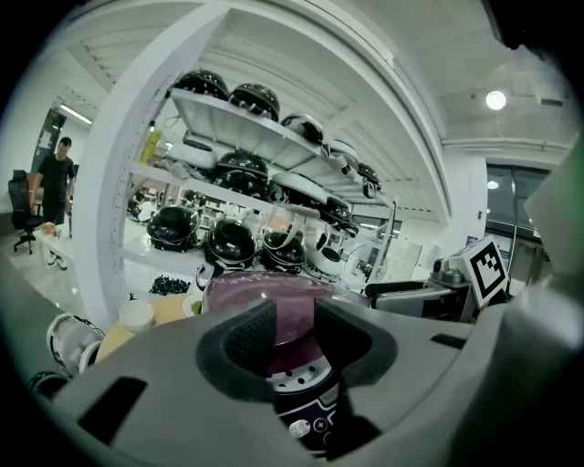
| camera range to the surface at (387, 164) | 2.05 meters |
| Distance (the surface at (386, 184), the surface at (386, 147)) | 1.29 meters |
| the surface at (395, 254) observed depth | 3.41 meters |
